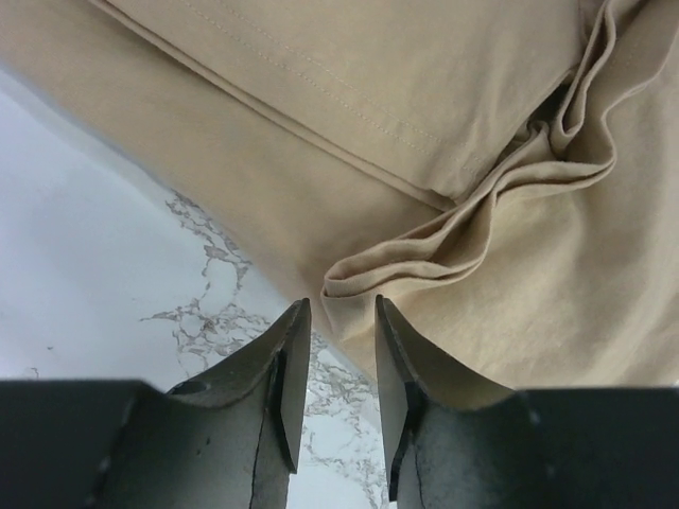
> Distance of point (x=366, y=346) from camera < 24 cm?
yes
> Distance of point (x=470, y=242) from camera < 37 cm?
yes
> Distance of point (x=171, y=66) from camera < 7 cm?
no
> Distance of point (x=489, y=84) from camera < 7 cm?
no
